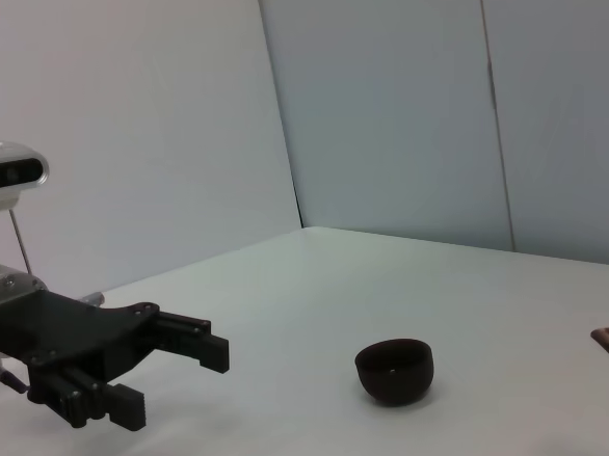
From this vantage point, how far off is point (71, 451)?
433mm.

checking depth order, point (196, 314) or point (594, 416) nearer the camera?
Point (594, 416).

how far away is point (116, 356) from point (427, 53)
509mm.

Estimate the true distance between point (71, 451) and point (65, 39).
529mm.

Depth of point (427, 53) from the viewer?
715mm.

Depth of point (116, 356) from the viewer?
360mm.

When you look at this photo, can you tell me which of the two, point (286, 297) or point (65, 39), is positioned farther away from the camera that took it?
Point (65, 39).

